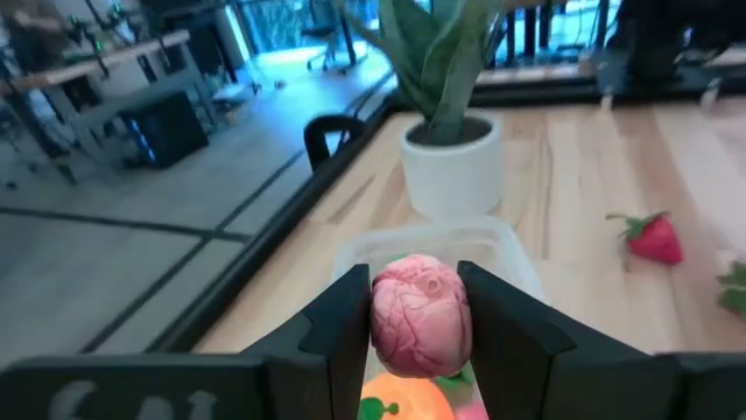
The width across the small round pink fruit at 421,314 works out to 0.9 inches.
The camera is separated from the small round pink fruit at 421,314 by 3.3 inches.
